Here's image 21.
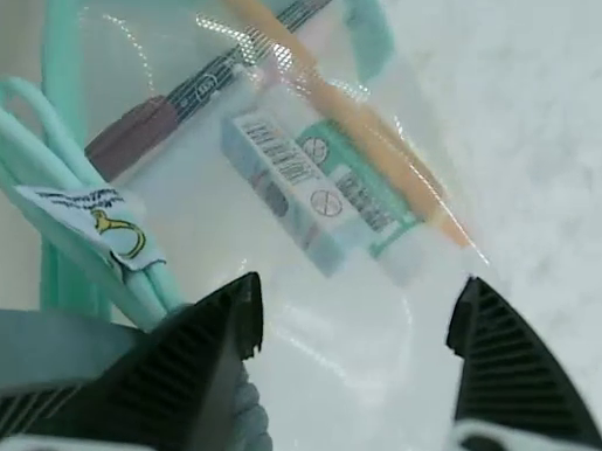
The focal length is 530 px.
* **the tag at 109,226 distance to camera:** 12.3 centimetres
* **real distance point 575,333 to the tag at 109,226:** 24.2 centimetres
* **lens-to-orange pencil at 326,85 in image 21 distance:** 23.7 centimetres
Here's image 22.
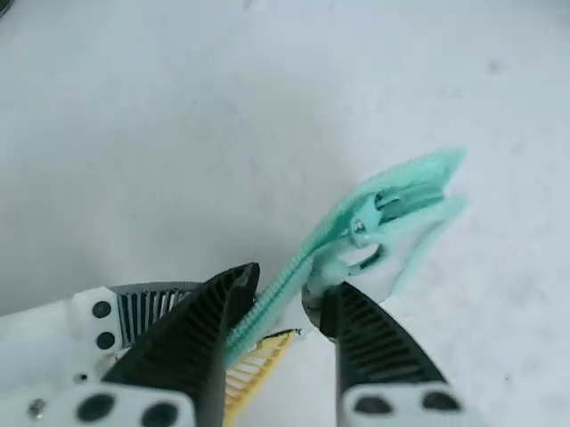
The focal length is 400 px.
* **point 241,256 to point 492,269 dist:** 18.5 centimetres
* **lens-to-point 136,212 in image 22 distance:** 31.3 centimetres
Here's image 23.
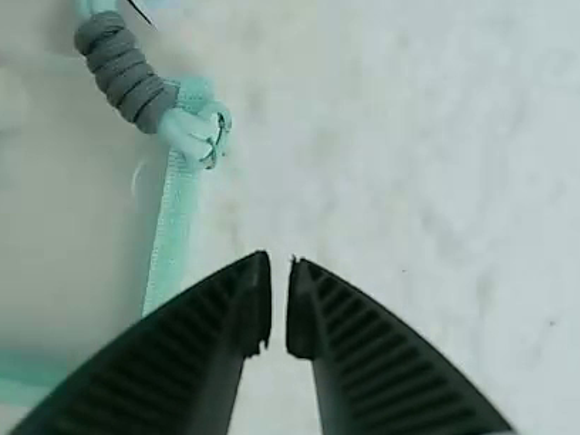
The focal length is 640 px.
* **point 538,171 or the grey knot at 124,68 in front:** The grey knot at 124,68
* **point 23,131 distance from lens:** 22.2 centimetres
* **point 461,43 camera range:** 22.0 centimetres
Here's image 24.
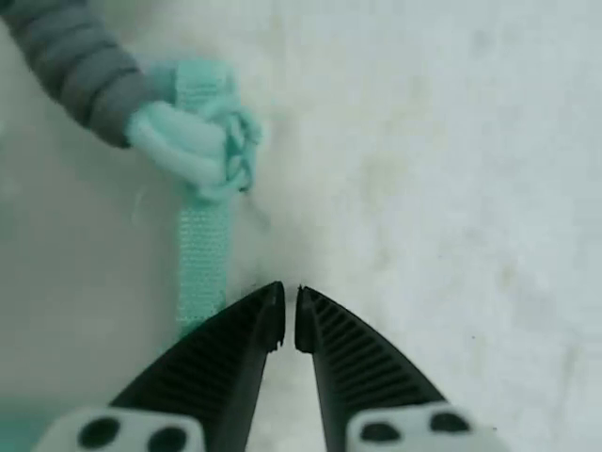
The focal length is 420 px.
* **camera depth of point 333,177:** 14.0 centimetres
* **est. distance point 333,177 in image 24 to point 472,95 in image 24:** 5.1 centimetres
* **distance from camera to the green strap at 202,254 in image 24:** 12.8 centimetres
